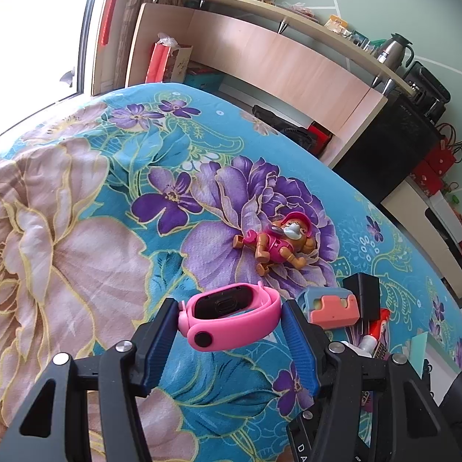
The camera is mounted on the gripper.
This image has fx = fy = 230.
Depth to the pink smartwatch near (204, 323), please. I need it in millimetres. About 98mm.
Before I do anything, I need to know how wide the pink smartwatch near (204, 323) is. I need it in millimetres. I'd say 54mm.
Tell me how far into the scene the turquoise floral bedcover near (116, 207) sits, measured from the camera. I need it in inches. The depth is 7.1in.
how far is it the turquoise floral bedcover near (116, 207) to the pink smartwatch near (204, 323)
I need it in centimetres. Around 13.9cm, point to point.
